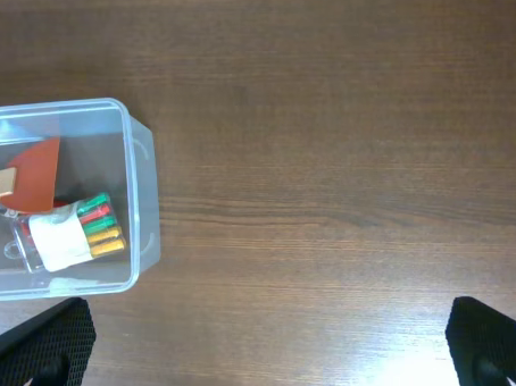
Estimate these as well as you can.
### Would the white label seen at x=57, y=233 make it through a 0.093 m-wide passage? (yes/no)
yes

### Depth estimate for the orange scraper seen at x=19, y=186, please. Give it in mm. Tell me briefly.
The orange scraper seen at x=19, y=186 appears at a camera distance of 427 mm.

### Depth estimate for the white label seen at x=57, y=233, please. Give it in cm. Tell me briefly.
In camera coordinates, the white label seen at x=57, y=233 has a depth of 40.1 cm.

